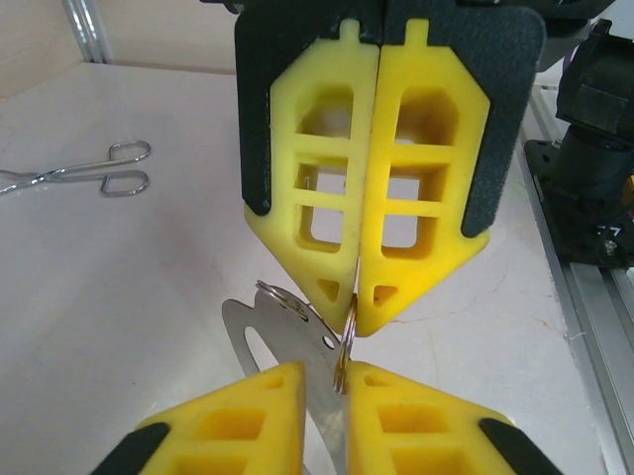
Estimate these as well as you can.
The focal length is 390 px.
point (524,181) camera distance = 40.6 cm.
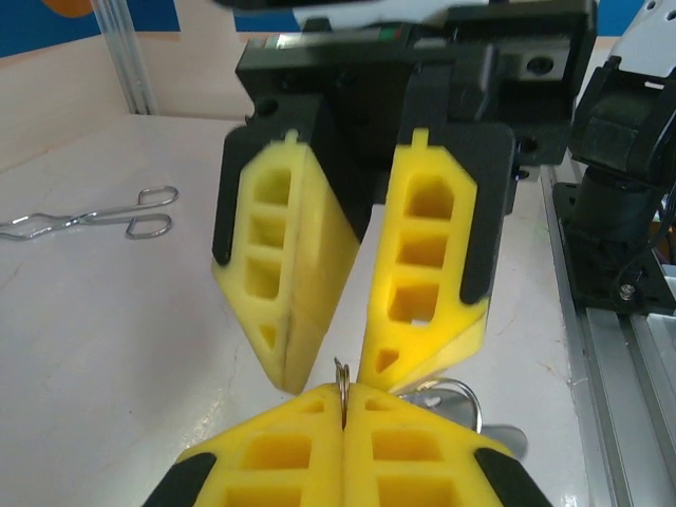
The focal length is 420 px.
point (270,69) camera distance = 11.3 cm.
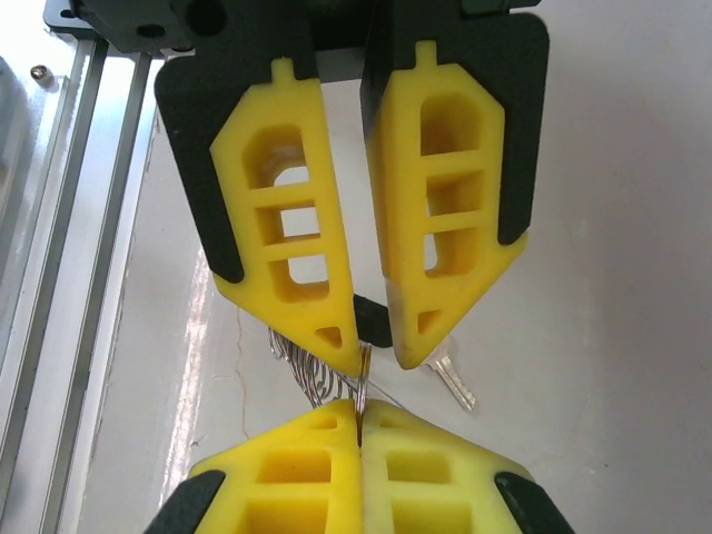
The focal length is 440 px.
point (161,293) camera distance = 24.5 cm.
